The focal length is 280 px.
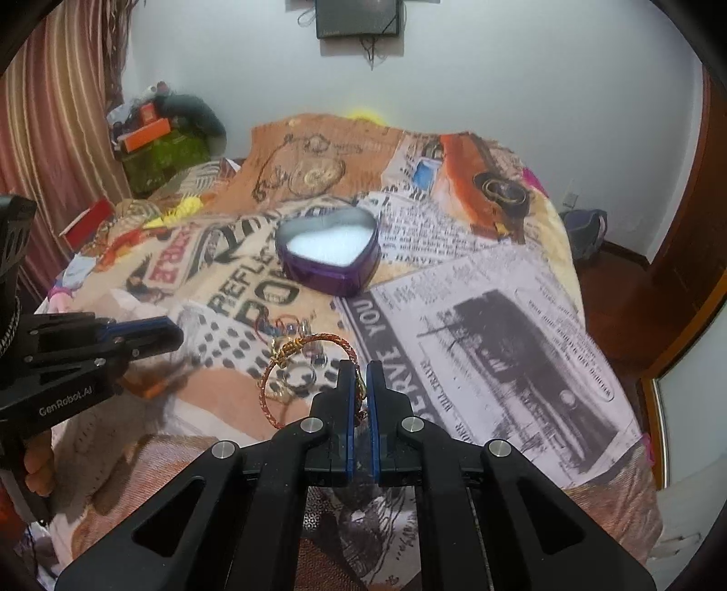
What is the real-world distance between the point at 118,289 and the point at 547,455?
450mm

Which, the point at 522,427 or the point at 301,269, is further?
the point at 301,269

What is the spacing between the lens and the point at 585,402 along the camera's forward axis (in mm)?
141

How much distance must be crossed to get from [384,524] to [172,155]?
1.813m

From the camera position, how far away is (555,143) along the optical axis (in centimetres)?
101.2

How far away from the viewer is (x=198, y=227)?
1.133 ft

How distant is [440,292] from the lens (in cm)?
24.3

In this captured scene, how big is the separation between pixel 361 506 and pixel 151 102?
1833 mm

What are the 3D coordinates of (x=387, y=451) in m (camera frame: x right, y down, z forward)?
(0.009, 0.043, 0.072)

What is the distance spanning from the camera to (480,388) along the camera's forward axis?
0.167m

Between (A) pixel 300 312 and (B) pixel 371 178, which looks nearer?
(A) pixel 300 312

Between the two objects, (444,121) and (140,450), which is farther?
(444,121)

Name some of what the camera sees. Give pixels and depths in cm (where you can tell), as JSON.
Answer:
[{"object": "red-and-gold braided bracelet", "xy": [291, 358]}, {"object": "curtain", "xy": [46, 136]}, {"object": "bedspread", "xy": [500, 318], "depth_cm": 21.2}, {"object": "dark screen", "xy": [358, 17]}]

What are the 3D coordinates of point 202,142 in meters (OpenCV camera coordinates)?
(-0.978, -1.020, 1.413)

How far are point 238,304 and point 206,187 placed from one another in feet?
3.132

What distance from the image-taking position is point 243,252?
29.4cm

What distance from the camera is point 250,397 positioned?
0.168 metres

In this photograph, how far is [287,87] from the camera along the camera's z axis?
117.4 centimetres
